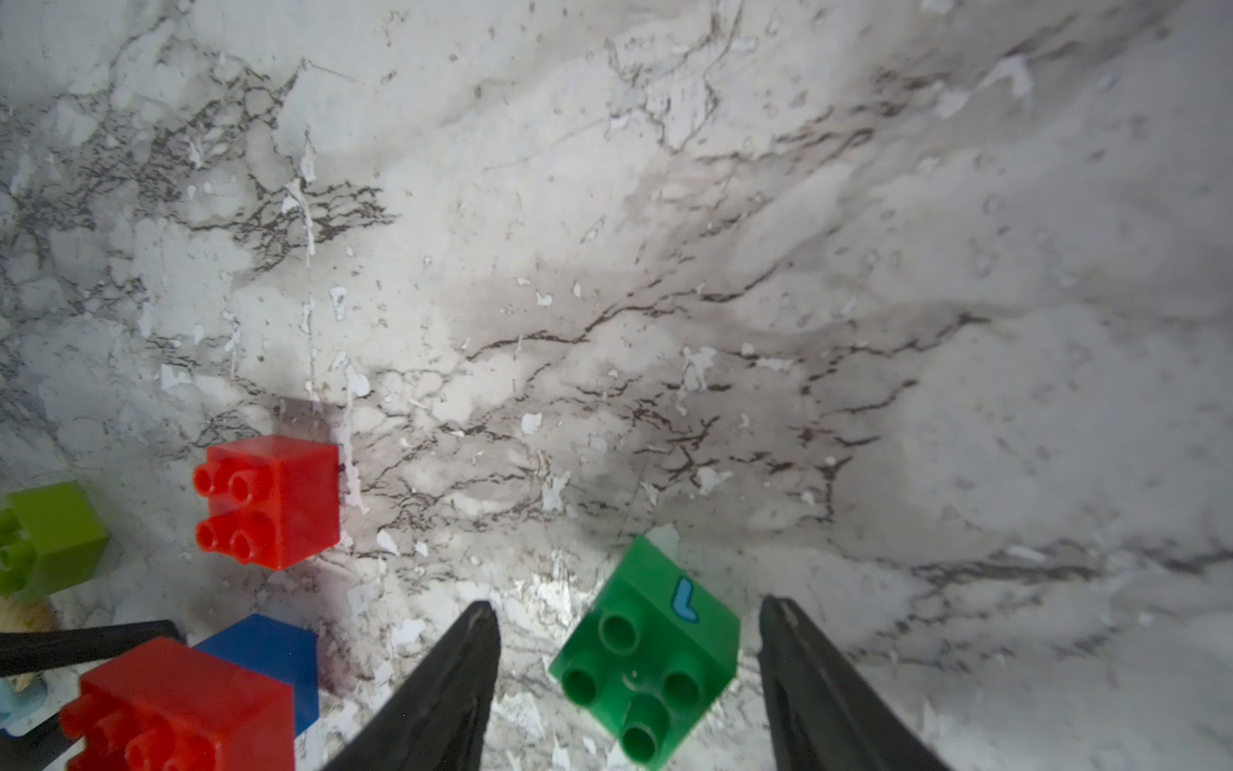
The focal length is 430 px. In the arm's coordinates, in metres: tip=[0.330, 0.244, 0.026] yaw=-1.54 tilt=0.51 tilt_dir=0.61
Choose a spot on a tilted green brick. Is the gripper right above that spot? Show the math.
Tilted green brick: at (647, 661)
Going straight down, the gripper lands at: (622, 629)
Offset right in the image ≈ 0.007 m
Offset up in the image ≈ -0.001 m
Image right, in the arm's axes = (cos(yaw), sin(yaw)) = (cos(-1.54), sin(-1.54)) = (0.031, -1.000)
Image up, in the arm's axes = (-sin(yaw), cos(yaw)) = (1.000, 0.031)
Move = offset right · image right + offset up · image up = 0.007 · (0.031, -1.000) + (-0.001) · (1.000, 0.031) = (-0.001, -0.007) m
New position = tip + move = (0.330, 0.244) + (-0.001, -0.007) = (0.329, 0.237) m
Distance to move = √((-0.001)² + (-0.007)²) = 0.007 m
Lined up (within 0.02 m)? 0.007 < 0.02, so yes
